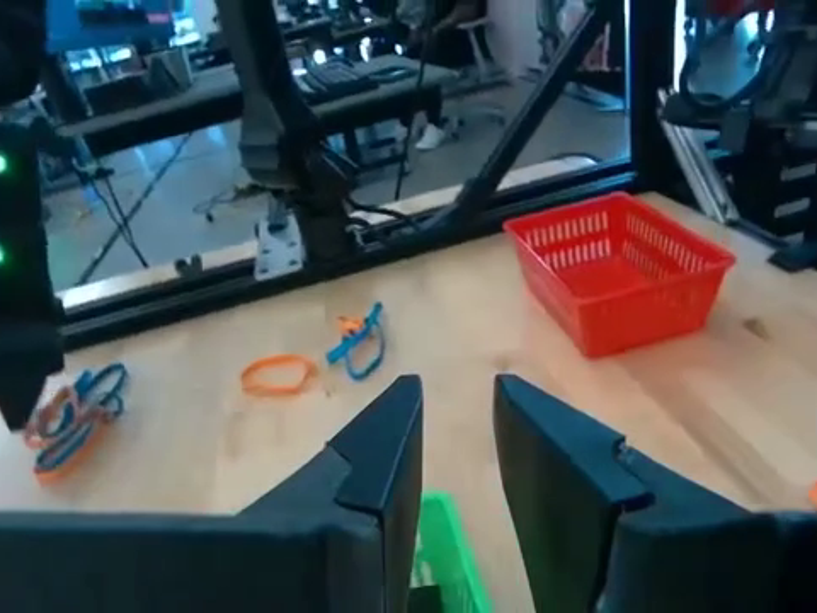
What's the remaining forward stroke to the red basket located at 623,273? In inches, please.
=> 14.0 in
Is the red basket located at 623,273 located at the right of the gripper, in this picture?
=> Yes
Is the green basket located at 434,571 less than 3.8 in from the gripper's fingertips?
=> No
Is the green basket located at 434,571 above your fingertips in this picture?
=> No
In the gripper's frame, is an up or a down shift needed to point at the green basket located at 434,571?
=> Down
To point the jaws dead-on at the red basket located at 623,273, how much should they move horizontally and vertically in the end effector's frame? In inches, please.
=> 6.7 in right and 2.9 in down
